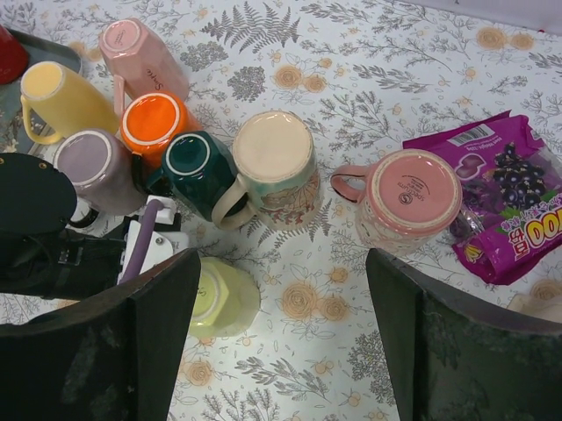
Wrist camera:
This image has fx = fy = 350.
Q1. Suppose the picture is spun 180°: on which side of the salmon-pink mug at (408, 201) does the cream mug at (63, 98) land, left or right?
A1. Right

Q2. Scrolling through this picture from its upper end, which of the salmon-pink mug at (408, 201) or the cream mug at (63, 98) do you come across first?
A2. The cream mug

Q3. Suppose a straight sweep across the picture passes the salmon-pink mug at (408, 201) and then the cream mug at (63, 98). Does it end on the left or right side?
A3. Left

